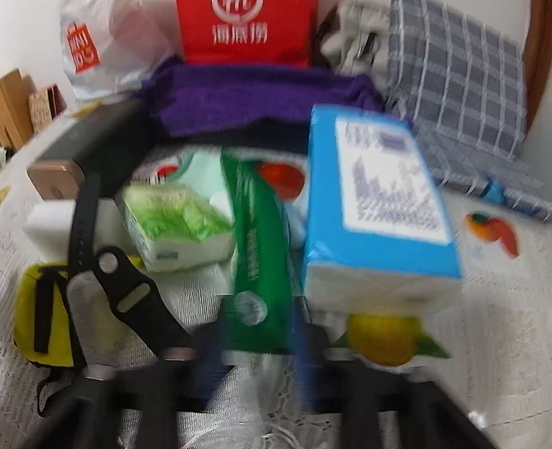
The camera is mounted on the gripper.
Give me the range from the camera to the blue tissue pack @ (376, 201). Reply in plain English.
=> It's about 139mm away.
Estimate the camera's range to the dark green wet-wipe pack @ (255, 262). Reply in plain English.
=> 131mm, roughly.
camera distance: the spot at pixel (57, 89) less than the spot at pixel (455, 77)?
=> no
Depth to the spot at pixel (111, 229), please. Reply in plain English.
=> It's roughly 136mm from the lens.
which is deeper the spot at pixel (477, 186) or the spot at pixel (371, 25)
Reply in plain English.
=> My answer is the spot at pixel (371, 25).
Give me the range from the camera to the spot at pixel (168, 240). Reply in plain English.
=> The depth is 130mm.
